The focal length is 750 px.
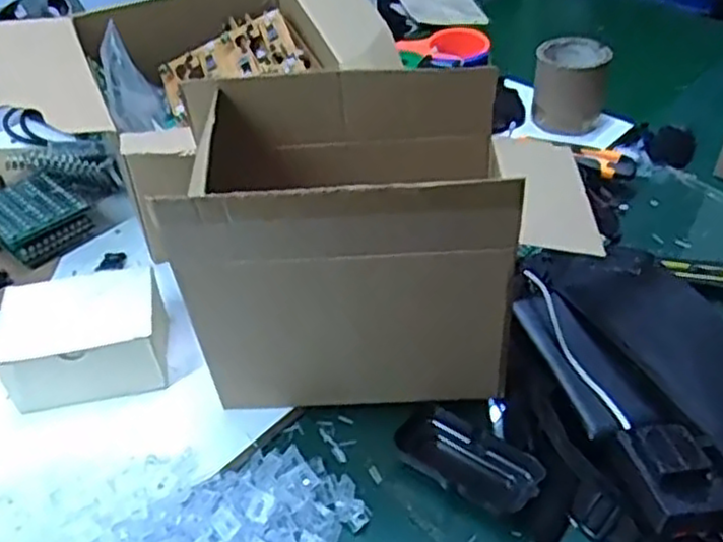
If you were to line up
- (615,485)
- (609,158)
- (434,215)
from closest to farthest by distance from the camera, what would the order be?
1. (434,215)
2. (615,485)
3. (609,158)

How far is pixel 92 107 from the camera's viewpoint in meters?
0.63

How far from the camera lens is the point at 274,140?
55.8 centimetres

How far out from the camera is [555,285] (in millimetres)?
668

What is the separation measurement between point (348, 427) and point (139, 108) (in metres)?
0.34

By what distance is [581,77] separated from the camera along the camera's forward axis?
84.5 centimetres

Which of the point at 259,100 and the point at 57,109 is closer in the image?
the point at 259,100

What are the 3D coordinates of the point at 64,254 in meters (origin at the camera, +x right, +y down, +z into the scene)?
(-0.299, -0.017, 0.752)

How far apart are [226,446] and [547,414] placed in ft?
0.80

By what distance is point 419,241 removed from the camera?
46.4 centimetres

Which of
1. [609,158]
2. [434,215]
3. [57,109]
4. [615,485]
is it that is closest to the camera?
[434,215]

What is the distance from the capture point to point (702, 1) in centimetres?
130.2

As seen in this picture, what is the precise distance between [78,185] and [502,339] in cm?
49.9

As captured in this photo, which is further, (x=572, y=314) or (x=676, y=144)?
(x=676, y=144)

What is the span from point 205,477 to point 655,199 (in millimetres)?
555

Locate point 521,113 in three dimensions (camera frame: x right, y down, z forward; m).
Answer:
(0.197, -0.195, 0.922)

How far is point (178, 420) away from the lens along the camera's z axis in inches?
23.76

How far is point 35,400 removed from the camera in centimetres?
59.2

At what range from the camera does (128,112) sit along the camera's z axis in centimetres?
66.7

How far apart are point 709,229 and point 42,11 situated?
31.06 inches

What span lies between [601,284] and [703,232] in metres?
0.23

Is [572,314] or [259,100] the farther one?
[572,314]

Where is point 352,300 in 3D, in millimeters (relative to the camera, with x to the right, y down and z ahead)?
(-6, 20, 505)
